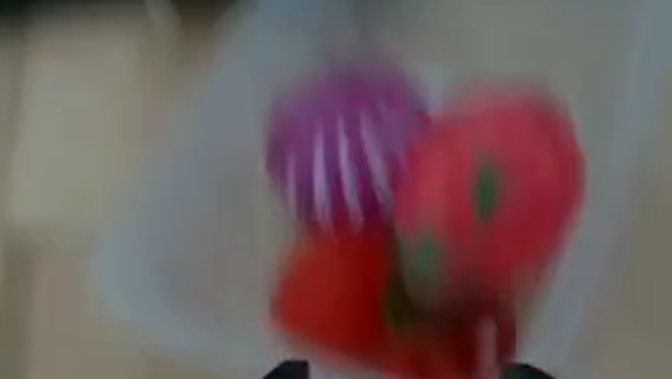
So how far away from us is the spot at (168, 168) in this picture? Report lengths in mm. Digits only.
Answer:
281
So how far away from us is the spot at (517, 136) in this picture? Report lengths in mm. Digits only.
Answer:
190
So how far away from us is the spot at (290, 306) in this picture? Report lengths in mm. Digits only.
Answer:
197
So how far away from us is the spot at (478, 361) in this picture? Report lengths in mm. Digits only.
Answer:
190
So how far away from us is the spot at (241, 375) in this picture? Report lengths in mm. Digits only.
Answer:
225
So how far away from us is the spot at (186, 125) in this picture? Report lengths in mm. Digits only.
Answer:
292
